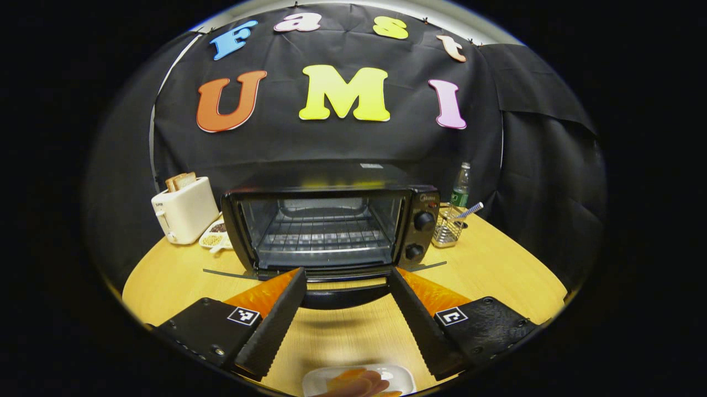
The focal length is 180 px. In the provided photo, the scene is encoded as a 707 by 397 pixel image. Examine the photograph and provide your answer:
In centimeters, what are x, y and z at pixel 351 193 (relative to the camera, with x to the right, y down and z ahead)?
(0.1, -1.2, 22.2)

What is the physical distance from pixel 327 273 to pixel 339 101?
58.7 centimetres

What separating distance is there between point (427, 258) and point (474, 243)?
0.551 ft

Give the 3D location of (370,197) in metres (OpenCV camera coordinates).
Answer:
(0.025, -0.006, 0.228)

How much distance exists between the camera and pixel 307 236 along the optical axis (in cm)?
34.0

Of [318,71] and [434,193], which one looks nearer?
[434,193]

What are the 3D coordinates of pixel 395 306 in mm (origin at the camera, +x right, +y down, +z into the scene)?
(68, 184, 221)

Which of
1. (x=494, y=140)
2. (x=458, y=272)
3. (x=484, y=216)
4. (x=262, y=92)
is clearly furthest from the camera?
(x=484, y=216)

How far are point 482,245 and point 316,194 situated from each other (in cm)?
43.9

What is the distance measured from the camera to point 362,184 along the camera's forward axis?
244 mm

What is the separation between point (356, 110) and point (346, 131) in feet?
0.32

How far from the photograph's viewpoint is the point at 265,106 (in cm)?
47.3

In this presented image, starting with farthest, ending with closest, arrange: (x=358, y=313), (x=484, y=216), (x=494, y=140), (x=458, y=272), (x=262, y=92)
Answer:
(x=484, y=216) > (x=494, y=140) > (x=262, y=92) > (x=458, y=272) > (x=358, y=313)

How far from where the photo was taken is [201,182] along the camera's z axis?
37.6 centimetres

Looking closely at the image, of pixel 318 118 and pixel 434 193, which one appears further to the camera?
pixel 318 118

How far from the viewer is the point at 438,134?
0.59m

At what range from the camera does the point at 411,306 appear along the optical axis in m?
0.09

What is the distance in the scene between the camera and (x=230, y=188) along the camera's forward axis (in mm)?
528

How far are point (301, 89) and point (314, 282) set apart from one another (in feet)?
2.14

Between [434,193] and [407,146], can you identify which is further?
[407,146]

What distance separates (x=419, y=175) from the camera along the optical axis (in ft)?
2.10

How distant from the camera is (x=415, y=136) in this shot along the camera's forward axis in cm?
59.4

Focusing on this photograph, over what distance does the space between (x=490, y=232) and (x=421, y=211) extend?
38.3 centimetres
